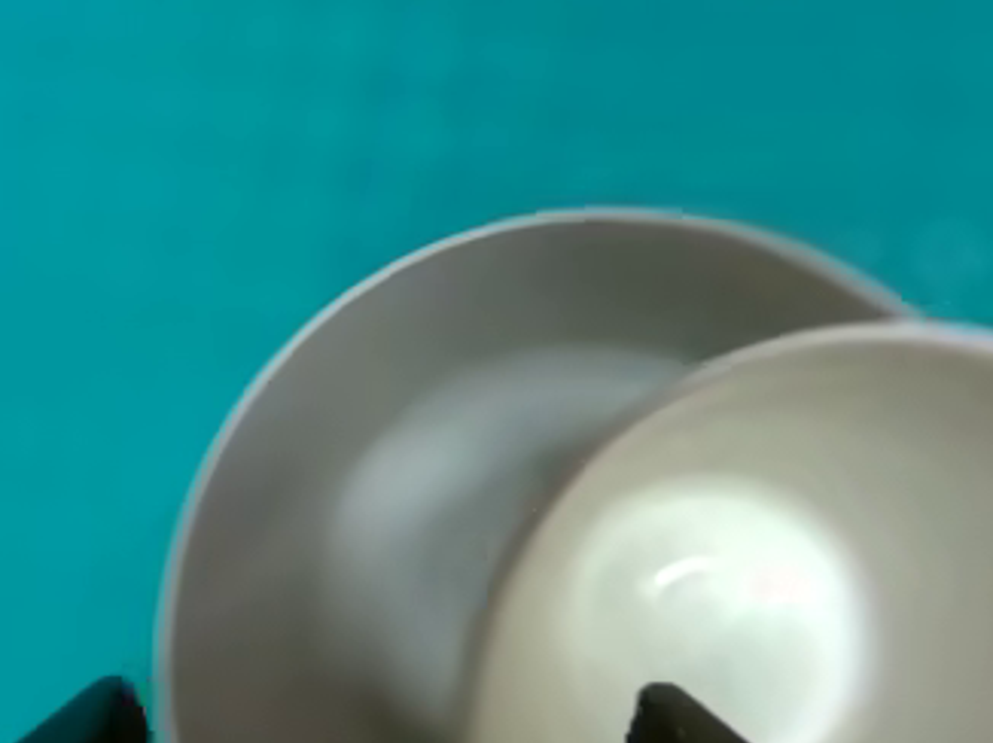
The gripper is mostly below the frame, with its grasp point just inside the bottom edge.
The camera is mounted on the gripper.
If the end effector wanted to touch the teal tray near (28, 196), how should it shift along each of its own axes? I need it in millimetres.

Left 73 mm, up 20 mm, forward 126 mm.

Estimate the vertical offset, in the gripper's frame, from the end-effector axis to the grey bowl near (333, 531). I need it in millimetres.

Down 21 mm.

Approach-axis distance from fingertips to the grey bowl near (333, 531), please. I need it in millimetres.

~67 mm.

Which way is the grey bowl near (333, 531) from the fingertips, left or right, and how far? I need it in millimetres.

Left 8 mm.

